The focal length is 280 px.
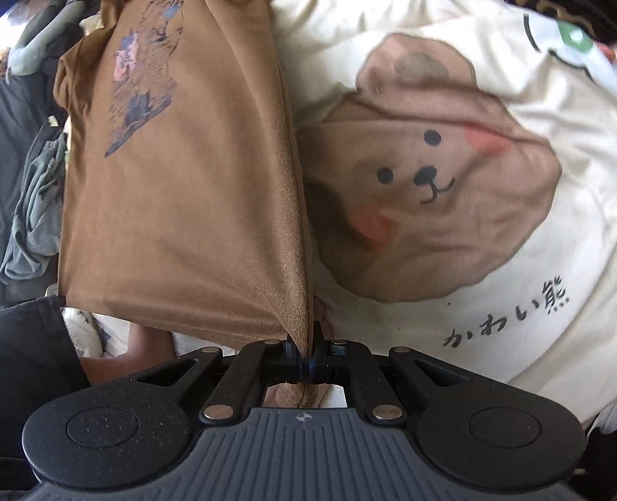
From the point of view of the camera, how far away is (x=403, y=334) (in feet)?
0.703

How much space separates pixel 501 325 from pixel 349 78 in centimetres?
20.9

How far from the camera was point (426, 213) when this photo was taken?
18.0 cm

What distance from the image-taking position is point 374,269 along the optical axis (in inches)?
8.21

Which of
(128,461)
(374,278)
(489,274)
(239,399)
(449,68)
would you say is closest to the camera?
(128,461)

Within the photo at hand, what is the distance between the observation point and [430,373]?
7.7cm

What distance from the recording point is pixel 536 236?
151mm

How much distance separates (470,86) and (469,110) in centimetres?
1.7

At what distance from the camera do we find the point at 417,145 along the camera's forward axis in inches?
6.61

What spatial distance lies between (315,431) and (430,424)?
2.4 centimetres

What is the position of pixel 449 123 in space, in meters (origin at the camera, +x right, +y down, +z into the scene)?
(0.091, -0.088, 0.155)

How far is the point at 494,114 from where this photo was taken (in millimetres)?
139

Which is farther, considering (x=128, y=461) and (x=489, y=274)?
(x=489, y=274)

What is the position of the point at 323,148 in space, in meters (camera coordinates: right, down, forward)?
(0.012, -0.080, 0.195)

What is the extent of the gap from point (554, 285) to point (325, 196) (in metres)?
0.183

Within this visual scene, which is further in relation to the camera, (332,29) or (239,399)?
(332,29)

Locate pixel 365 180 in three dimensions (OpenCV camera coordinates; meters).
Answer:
(0.039, -0.054, 0.188)

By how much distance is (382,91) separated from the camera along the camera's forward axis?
0.164 meters

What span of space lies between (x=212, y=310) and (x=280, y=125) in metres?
0.135

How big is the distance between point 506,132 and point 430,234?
0.090 metres

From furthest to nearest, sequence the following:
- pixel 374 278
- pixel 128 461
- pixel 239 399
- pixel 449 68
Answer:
pixel 374 278 → pixel 449 68 → pixel 239 399 → pixel 128 461

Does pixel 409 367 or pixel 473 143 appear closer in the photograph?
pixel 409 367

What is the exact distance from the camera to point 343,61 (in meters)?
0.173
